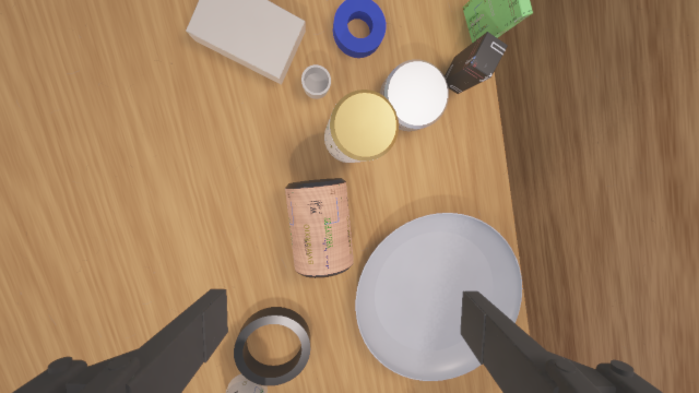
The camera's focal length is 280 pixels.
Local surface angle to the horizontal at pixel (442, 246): 0 deg
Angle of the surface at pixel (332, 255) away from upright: 74 deg
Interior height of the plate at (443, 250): 2 cm
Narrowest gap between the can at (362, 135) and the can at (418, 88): 2 cm
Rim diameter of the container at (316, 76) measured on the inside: 3 cm
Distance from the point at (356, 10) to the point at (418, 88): 12 cm
